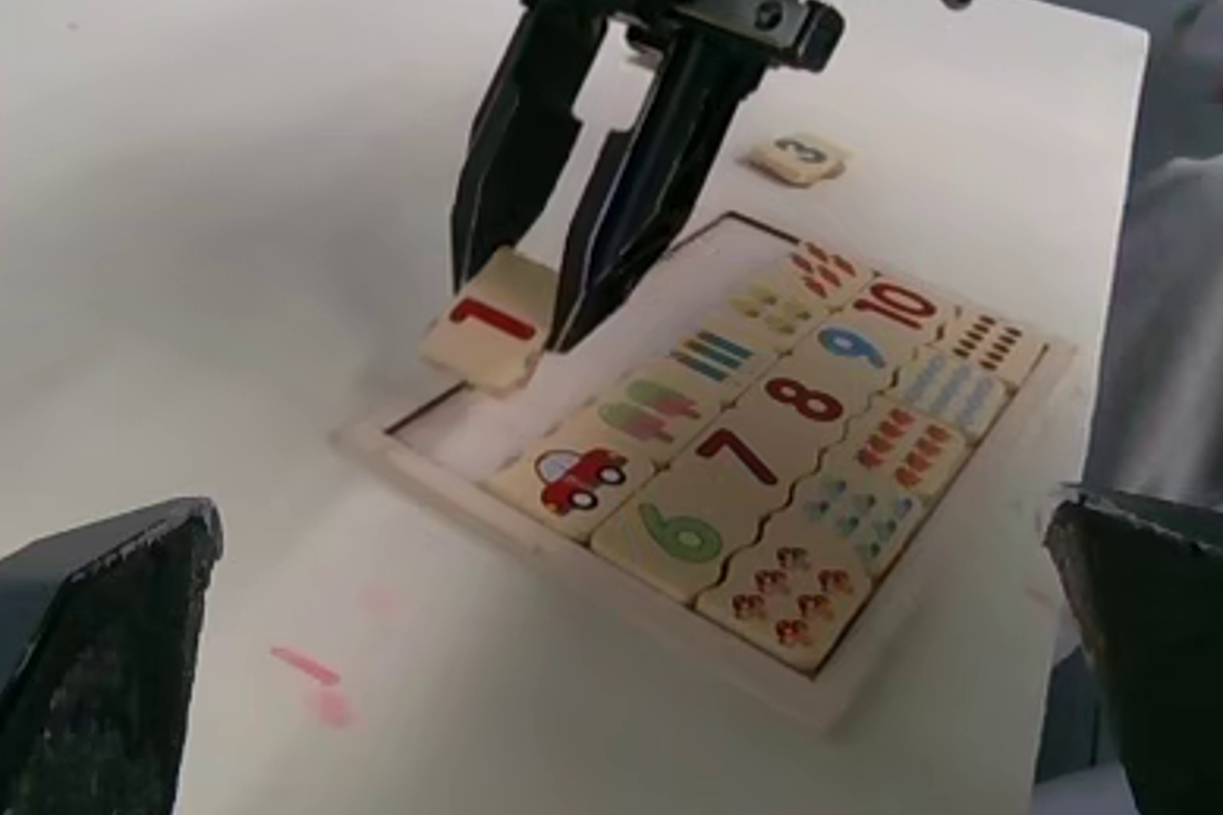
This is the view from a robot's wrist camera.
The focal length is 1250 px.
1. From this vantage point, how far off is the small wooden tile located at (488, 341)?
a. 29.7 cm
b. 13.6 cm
a
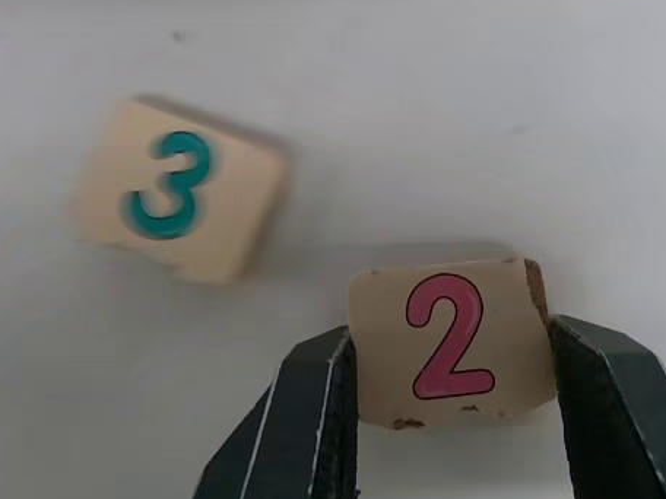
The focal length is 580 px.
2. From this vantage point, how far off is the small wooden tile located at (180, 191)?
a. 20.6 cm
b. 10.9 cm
b
